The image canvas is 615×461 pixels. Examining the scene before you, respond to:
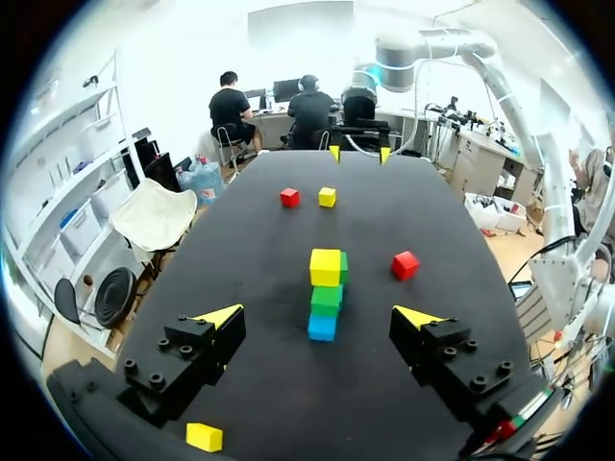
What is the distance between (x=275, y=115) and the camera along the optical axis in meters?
2.135

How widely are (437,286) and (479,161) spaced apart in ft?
6.008

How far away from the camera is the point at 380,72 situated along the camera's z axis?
364 mm

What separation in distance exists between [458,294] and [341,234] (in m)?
0.241

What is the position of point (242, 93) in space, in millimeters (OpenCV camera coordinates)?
(-826, -1575, 1739)

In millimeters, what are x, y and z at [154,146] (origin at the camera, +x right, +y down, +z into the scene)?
(-1453, -792, 1239)

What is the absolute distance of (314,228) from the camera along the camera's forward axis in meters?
0.398

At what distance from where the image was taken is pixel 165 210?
115.2 cm

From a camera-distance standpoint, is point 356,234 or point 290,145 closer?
point 356,234

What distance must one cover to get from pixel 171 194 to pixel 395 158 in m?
1.443

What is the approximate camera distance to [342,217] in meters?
0.420

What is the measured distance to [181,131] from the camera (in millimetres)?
1794

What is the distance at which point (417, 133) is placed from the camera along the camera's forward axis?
2.335 metres

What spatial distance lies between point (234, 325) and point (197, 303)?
24.2 centimetres

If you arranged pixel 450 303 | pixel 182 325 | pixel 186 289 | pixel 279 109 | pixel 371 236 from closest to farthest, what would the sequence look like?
pixel 182 325, pixel 450 303, pixel 186 289, pixel 371 236, pixel 279 109

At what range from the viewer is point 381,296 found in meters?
0.276

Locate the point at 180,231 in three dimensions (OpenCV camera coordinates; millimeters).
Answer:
(-864, -20, 1071)

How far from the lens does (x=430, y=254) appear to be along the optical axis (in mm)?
330

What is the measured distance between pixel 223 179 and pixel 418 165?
2375 mm

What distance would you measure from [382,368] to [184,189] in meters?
2.133

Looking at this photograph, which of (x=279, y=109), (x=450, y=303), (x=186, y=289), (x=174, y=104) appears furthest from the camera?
(x=279, y=109)

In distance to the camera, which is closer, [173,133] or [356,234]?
[356,234]
